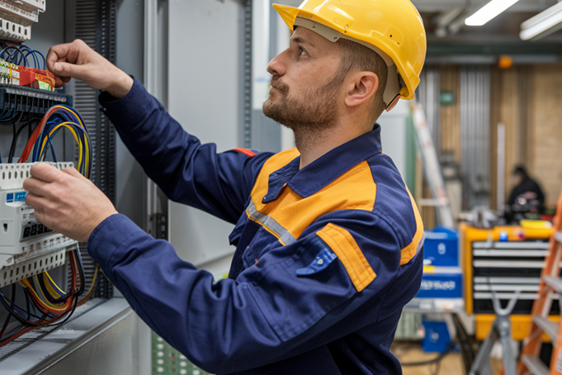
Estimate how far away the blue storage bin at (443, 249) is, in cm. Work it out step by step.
Endpoints: (441, 226), (441, 266)
Physical size ≈ 25.5 cm
Size in pixels = 266 - 226 = 40 px
Focal length ≈ 490 px
Distance = focal length · physical size / size in pixels = 490 · 25.5 / 40 = 312.4 cm
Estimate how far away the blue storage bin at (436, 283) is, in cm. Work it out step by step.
Endpoints: (415, 295), (462, 295)
Physical size ≈ 29.1 cm
Size in pixels = 462 - 415 = 47 px
Distance = focal length · physical size / size in pixels = 490 · 29.1 / 47 = 303.4 cm
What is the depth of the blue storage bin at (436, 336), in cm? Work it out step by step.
Endpoints: (435, 320), (435, 352)
Physical size ≈ 26.4 cm
Size in pixels = 352 - 320 = 32 px
Distance = focal length · physical size / size in pixels = 490 · 26.4 / 32 = 404.2 cm
